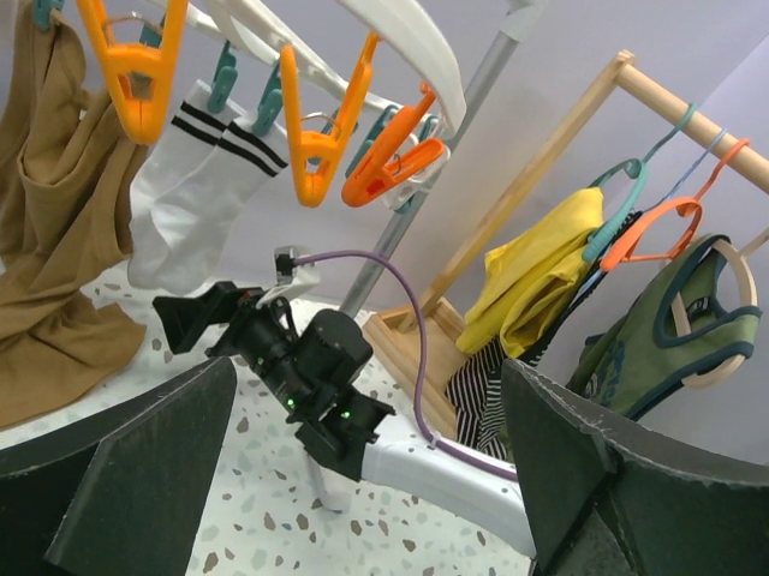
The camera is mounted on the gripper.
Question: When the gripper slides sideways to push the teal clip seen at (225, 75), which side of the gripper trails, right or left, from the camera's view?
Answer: Right.

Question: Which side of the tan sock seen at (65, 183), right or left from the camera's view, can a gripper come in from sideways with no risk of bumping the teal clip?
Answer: Left.

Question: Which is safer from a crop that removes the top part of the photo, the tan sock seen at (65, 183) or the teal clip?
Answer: The tan sock.

